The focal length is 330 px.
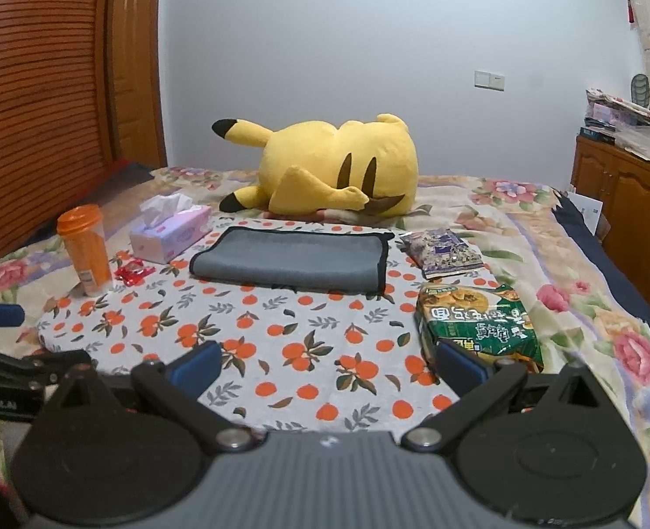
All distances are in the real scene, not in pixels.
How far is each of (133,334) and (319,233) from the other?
393 mm

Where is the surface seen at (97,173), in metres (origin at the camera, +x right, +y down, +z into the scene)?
(-0.793, -0.317, 0.893)

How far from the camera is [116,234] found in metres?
0.662

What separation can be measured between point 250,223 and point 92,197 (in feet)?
1.889

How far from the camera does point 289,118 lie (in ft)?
5.746

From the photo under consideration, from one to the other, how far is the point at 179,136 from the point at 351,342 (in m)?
2.093

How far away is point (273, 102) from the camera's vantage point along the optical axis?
172.1 cm

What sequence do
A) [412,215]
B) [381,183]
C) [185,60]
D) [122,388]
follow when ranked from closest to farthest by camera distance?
[122,388] < [381,183] < [412,215] < [185,60]

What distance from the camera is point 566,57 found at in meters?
1.174

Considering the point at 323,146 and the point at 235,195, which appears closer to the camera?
the point at 323,146

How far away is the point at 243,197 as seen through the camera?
2.749 ft

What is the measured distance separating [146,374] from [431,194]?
0.950 metres

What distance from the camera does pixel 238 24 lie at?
1.501 m

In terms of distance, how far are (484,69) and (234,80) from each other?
1444 millimetres

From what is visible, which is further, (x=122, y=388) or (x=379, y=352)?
(x=379, y=352)

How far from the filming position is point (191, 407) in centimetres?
6.5

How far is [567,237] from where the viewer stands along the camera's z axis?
682 millimetres

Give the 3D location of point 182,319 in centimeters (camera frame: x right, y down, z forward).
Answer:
(-19.2, 7.3, 40.5)

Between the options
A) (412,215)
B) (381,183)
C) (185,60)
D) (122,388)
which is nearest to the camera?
(122,388)

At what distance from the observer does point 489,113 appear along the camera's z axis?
148.9 centimetres

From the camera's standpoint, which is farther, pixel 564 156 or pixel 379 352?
pixel 564 156

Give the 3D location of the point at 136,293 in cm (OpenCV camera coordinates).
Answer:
(-30.3, 4.5, 45.8)

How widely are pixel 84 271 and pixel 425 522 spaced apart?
55.4cm
